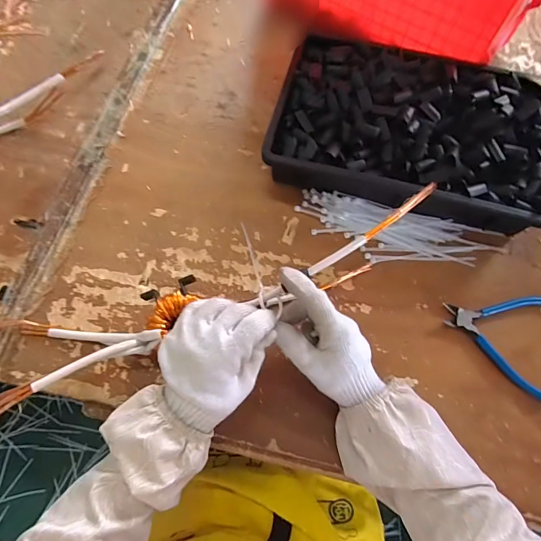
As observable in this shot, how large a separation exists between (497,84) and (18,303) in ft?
2.24

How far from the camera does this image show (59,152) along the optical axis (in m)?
0.52

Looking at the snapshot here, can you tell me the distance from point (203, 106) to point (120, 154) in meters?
0.15

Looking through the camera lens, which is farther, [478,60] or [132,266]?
[478,60]

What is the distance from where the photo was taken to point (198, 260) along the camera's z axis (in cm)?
46.4

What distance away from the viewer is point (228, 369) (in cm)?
30.2

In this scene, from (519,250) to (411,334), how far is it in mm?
203

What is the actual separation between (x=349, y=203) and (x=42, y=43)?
56.9 centimetres

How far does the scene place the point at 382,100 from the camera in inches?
18.97

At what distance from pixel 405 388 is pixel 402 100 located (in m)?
0.37

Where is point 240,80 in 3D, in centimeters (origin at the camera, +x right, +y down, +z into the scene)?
(-4.7, -30.2, 58.5)

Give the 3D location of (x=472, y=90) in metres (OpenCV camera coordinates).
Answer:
(0.270, -0.239, 0.487)

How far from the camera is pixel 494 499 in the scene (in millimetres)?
321

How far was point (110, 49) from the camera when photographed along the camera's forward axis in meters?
0.60

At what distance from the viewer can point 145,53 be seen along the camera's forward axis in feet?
1.97

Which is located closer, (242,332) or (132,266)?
(242,332)

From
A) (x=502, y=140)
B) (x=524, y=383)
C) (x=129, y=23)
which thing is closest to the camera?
(x=524, y=383)

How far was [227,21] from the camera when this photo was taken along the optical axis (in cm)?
63.5

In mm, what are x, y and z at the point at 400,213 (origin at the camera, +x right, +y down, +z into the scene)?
(132, -57, 364)

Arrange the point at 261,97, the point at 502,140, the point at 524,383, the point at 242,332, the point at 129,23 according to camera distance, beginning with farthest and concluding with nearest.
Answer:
1. the point at 129,23
2. the point at 261,97
3. the point at 502,140
4. the point at 524,383
5. the point at 242,332

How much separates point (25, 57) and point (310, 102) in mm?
478

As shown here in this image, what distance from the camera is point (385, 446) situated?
33.3cm
